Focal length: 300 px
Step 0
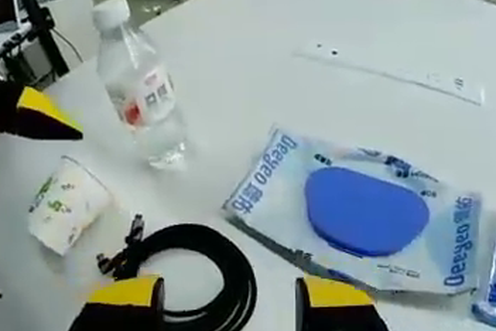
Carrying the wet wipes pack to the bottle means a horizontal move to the left in the frame.
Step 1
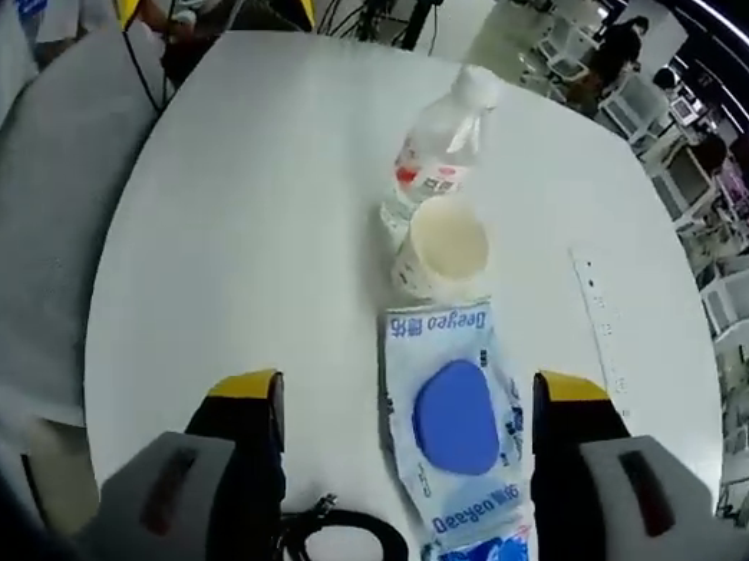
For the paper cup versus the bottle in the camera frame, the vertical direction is down.
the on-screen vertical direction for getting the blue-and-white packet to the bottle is up
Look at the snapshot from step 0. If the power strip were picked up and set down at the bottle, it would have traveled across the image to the left.
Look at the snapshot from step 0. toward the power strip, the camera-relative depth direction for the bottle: farther
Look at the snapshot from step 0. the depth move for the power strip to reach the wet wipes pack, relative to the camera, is closer
